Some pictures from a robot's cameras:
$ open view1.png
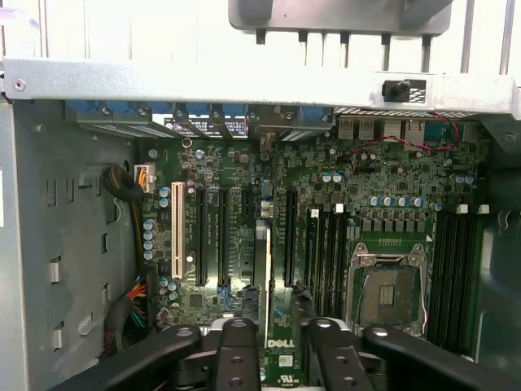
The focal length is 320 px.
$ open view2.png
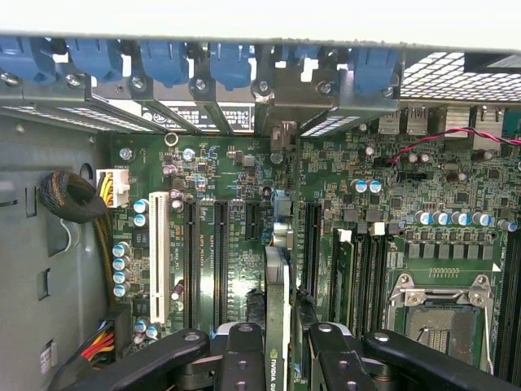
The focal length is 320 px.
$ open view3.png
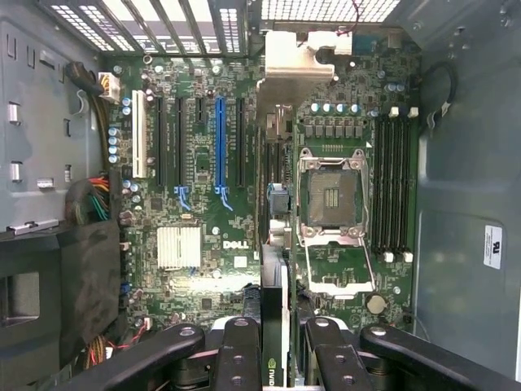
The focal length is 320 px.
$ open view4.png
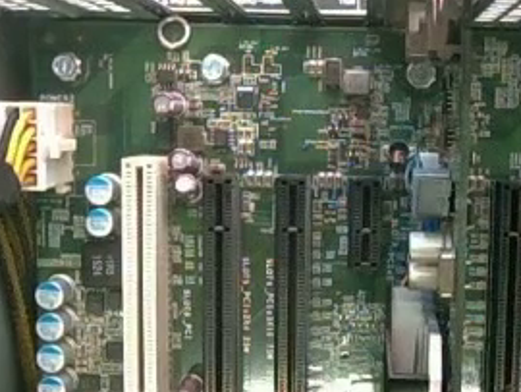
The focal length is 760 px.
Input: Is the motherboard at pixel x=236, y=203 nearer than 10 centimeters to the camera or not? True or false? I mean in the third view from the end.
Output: false
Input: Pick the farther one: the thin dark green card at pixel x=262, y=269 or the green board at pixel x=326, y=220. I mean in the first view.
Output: That's the green board.
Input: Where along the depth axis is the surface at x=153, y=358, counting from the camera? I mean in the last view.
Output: Approximately 22.0 centimeters.
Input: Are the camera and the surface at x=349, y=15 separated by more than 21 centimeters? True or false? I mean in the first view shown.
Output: true
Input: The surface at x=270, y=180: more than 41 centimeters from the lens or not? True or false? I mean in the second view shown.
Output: false
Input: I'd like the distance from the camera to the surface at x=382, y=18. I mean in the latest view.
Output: 20.2 centimeters or so.
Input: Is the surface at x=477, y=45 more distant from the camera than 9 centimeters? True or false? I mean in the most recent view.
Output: true
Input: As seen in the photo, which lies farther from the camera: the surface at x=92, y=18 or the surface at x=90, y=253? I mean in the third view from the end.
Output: The more distant is the surface at x=90, y=253.
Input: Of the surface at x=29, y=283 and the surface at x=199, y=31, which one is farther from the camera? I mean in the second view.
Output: The surface at x=29, y=283 is the more distant one.
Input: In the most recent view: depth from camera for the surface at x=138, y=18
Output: Roughly 21.8 centimeters from the viewpoint.
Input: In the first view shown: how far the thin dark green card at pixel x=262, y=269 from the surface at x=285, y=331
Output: Around 11.6 centimeters, point to point.
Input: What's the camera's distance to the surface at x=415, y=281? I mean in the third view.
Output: That's 33.9 centimeters.
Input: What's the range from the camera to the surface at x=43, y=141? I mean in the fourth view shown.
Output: It's roughly 20.8 centimeters from the lens.
